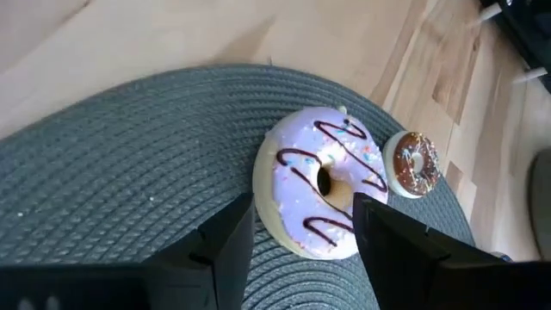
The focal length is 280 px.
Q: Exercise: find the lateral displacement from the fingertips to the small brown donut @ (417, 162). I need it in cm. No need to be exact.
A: right 8 centimeters
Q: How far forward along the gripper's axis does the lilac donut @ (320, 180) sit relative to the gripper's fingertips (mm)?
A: 39 millimeters
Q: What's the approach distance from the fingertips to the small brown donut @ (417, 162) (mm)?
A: 86 millimeters
